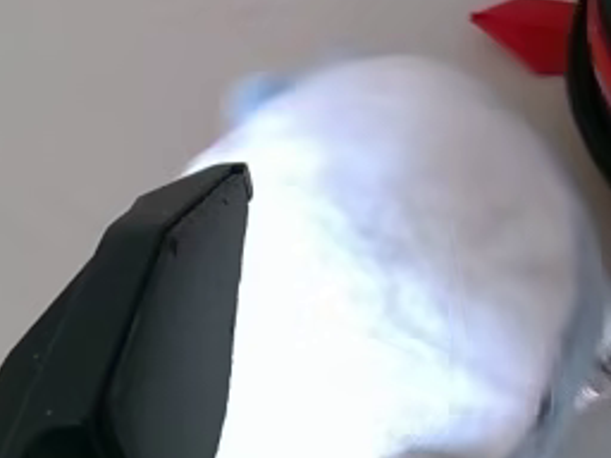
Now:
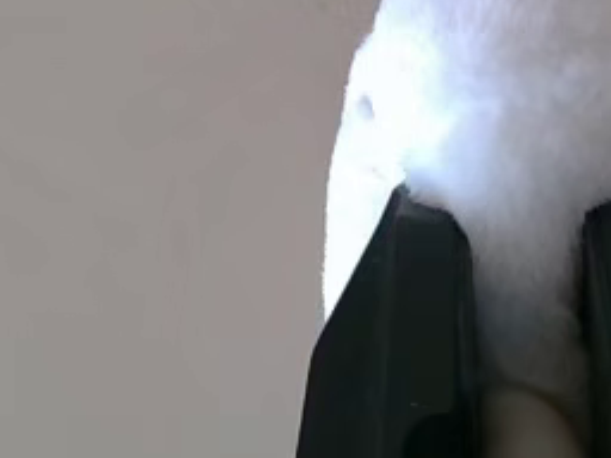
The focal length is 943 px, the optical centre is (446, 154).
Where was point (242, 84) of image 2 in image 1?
[173, 157]
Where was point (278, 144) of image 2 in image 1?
hidden
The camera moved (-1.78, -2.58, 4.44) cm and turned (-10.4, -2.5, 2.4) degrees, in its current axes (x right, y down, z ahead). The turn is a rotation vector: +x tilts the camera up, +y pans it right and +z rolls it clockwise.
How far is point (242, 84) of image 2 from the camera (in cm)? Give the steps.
In image 1: (173, 157)
Lens distortion: small
With the camera's turn undone = (173, 157) rotated by (10.4, 2.5, -2.4) degrees = (210, -4)
Disparity in y = -4 - 84 = -88 px
Pixels from centre = -4 - 154 = -158 px
Depth = (focal length * move down - pixels from centre * move ahead) / disparity = (943 * (-2.58) - (-158) * 4.44) / (-88) = (-2432.94 - (-701.52)) / (-88) = -1731.42 / (-88) = 19.7 cm
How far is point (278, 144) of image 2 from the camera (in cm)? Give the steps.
In image 1: hidden, so can't triangulate
Depth by eye ~ 18.7 cm
